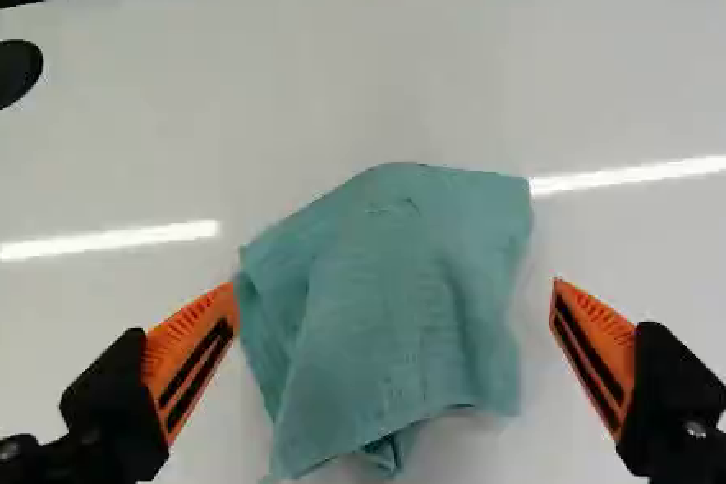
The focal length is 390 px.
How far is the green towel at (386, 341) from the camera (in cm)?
24.6
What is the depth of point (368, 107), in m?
0.347
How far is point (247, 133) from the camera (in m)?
0.341
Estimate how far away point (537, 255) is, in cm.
29.2
